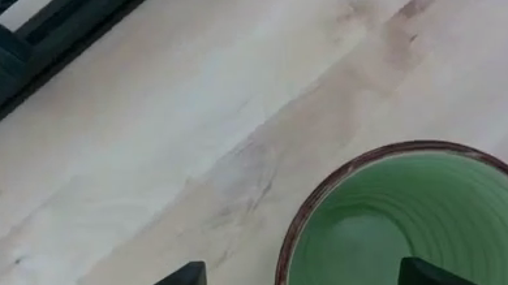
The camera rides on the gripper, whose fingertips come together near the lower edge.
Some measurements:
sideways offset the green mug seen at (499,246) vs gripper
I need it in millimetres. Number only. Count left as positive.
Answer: -71
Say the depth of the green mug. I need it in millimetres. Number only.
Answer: 143
